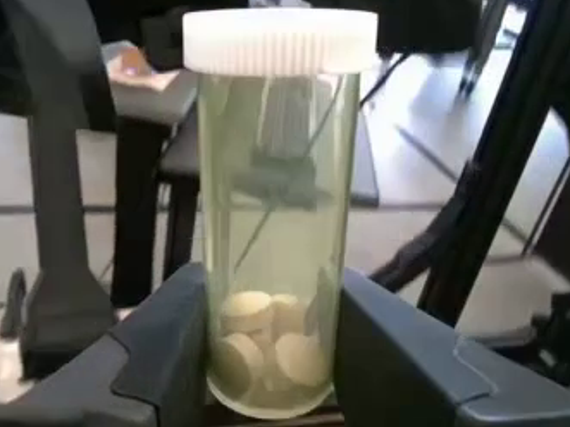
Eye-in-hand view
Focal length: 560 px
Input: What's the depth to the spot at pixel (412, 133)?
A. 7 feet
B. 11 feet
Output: B. 11 feet
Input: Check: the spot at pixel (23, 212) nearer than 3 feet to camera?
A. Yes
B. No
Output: B. No
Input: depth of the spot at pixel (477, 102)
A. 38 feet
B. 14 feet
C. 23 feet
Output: B. 14 feet
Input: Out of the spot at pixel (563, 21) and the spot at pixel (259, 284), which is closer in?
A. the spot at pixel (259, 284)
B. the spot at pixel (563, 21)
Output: A. the spot at pixel (259, 284)
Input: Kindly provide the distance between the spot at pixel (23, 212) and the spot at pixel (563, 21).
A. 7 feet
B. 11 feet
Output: A. 7 feet
